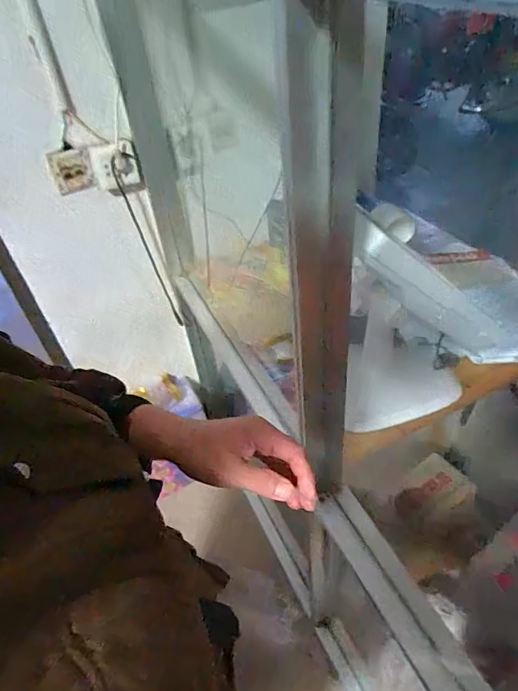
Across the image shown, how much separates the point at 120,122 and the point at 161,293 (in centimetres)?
41.2

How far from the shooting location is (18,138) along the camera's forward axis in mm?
900

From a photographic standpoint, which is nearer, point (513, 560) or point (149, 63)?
point (149, 63)

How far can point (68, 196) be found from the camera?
1.00 m

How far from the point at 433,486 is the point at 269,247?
2.373 feet

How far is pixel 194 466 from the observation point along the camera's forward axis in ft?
1.21

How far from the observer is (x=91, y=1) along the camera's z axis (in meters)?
0.82

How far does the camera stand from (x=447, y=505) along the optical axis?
3.673 feet

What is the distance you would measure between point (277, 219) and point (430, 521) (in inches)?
33.42

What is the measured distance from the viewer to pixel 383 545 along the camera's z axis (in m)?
0.67

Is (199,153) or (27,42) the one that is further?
(199,153)

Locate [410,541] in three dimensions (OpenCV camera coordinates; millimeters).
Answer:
(385, 499, 1163)

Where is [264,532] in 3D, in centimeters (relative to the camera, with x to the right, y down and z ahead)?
(1.7, 55.2, 135.0)

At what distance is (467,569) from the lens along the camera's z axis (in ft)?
3.56

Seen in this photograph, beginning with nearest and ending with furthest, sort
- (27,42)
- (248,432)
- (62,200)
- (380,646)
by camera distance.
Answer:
1. (248,432)
2. (27,42)
3. (62,200)
4. (380,646)

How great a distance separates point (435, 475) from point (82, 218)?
1.04 m

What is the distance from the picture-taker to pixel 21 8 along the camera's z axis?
797 mm

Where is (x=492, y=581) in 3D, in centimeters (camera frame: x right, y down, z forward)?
(53.6, 54.1, 104.8)

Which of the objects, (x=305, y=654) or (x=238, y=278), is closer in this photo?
(x=238, y=278)

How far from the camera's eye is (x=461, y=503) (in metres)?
1.10

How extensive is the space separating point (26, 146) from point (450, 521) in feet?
4.15

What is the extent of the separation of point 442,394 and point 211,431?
1.989 ft

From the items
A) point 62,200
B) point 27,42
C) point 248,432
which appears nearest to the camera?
point 248,432
